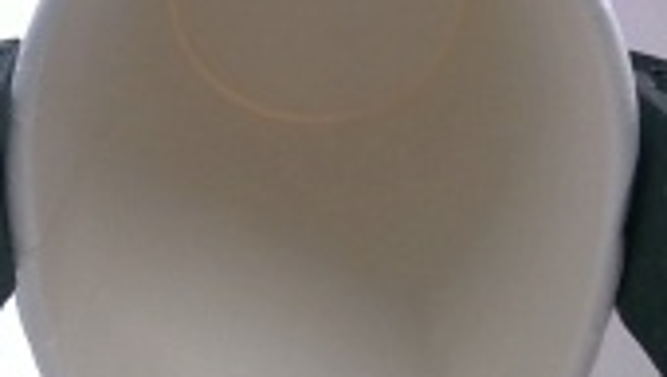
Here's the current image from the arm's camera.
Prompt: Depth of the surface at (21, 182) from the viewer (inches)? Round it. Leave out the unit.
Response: 3

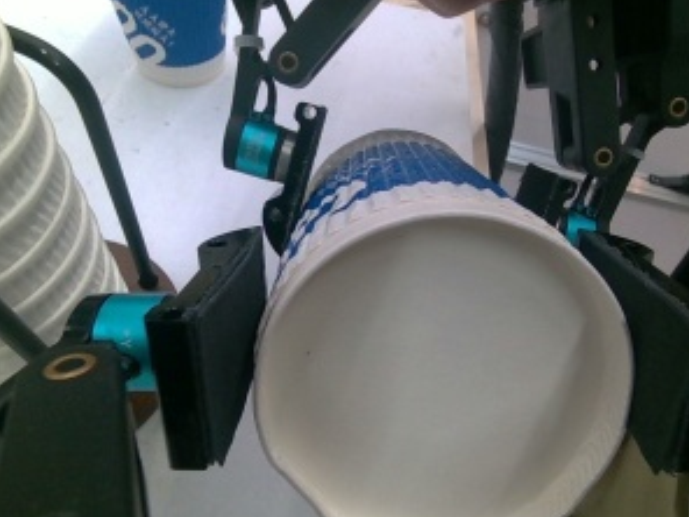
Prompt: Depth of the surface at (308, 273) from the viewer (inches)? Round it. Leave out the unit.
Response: 3

